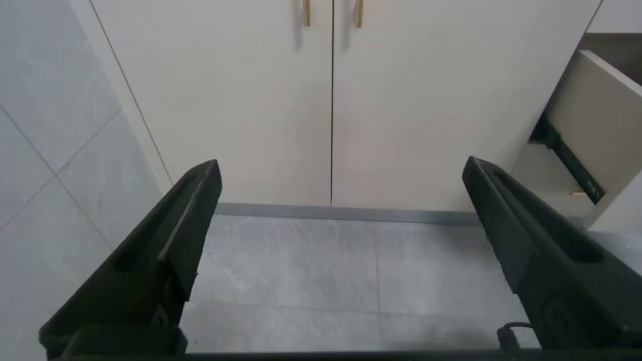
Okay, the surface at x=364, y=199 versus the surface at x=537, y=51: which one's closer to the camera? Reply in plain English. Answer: Of the surface at x=364, y=199 and the surface at x=537, y=51, the shallower in depth is the surface at x=537, y=51.
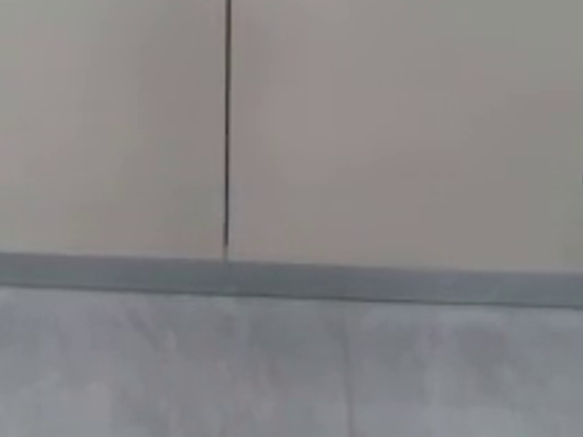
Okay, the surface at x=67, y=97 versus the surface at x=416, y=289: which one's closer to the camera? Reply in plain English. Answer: Of the surface at x=67, y=97 and the surface at x=416, y=289, the shallower in depth is the surface at x=67, y=97.
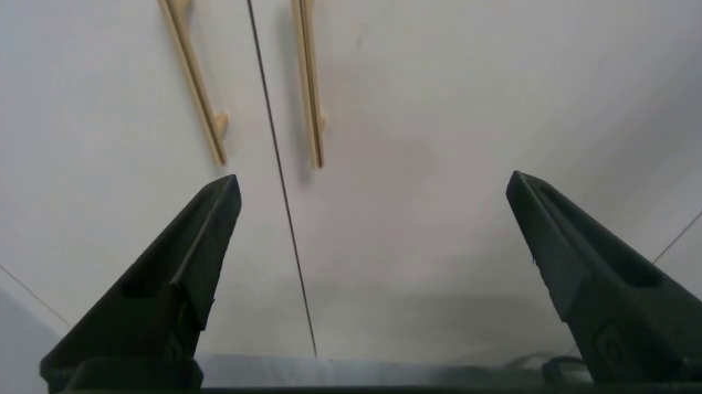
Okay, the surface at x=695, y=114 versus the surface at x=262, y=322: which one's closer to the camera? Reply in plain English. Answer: Of the surface at x=695, y=114 and the surface at x=262, y=322, the shallower in depth is the surface at x=695, y=114.
